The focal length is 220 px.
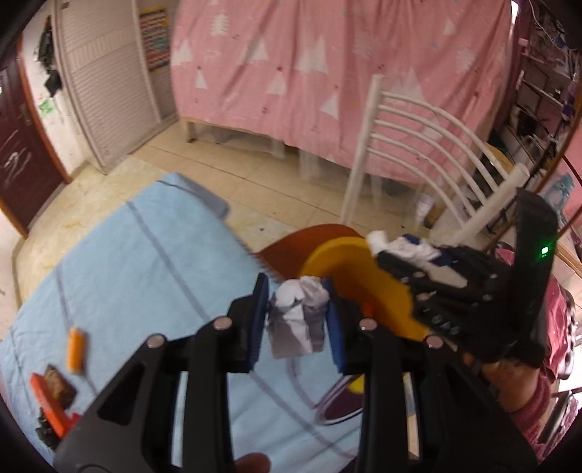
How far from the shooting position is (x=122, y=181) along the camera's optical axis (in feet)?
4.586

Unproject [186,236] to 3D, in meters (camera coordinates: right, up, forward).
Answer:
(-0.118, -0.008, 0.227)

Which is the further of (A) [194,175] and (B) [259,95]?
(A) [194,175]

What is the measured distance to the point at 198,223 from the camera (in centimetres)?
23.8

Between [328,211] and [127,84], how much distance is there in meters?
2.014

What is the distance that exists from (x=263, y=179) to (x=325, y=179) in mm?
391

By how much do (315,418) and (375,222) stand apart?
3.933 ft

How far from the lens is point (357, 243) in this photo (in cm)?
36.4

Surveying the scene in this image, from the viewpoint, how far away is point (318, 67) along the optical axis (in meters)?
0.921

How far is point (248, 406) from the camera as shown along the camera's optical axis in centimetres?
13.2

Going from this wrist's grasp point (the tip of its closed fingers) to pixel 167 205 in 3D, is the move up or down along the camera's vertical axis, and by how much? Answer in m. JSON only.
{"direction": "up", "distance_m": 0.065}

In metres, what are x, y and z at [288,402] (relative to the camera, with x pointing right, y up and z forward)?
(-0.004, -0.135, 0.137)

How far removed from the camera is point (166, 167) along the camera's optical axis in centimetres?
148.1

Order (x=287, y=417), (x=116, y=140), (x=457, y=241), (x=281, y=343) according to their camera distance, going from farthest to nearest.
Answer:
(x=116, y=140), (x=457, y=241), (x=287, y=417), (x=281, y=343)

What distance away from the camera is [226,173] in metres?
1.436

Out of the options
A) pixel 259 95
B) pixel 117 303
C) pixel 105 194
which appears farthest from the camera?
pixel 105 194

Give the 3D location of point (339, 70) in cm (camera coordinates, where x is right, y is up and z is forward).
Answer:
(22.0, 78.2, 88.3)

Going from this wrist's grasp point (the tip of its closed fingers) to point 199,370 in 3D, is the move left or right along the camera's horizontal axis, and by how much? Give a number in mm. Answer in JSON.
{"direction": "left", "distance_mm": 28}

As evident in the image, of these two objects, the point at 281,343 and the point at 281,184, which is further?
the point at 281,184

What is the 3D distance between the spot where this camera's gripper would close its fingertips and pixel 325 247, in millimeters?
235

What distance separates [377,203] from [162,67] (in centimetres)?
228.3

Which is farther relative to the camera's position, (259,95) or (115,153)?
(115,153)

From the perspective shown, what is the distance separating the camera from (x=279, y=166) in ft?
4.864

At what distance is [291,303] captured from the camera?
0.094 metres

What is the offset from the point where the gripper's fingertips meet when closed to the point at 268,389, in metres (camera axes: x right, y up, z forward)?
(-0.020, -0.090, 0.012)

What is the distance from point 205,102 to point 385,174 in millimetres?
1265

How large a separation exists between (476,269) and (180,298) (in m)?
0.278
